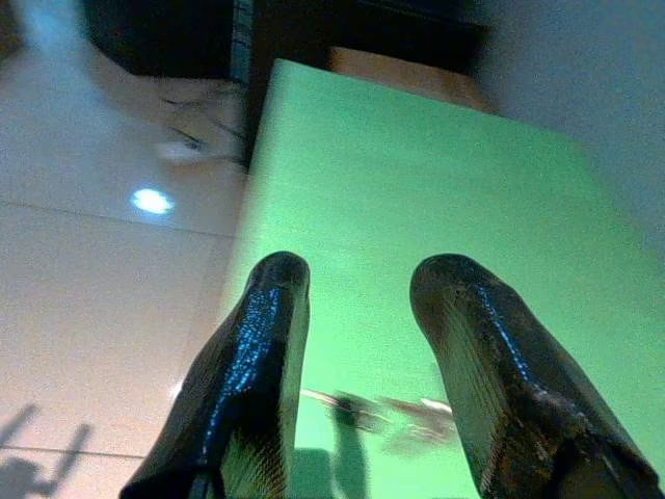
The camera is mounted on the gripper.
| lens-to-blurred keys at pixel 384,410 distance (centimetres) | 27.6 |
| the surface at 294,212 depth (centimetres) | 38.2 |
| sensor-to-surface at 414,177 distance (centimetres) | 46.4 |
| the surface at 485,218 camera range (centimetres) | 44.7 |
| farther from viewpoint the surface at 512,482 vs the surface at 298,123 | surface at 298,123 |
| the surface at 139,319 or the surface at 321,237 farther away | surface at 139,319 |
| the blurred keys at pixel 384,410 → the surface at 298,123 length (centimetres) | 32.8 |
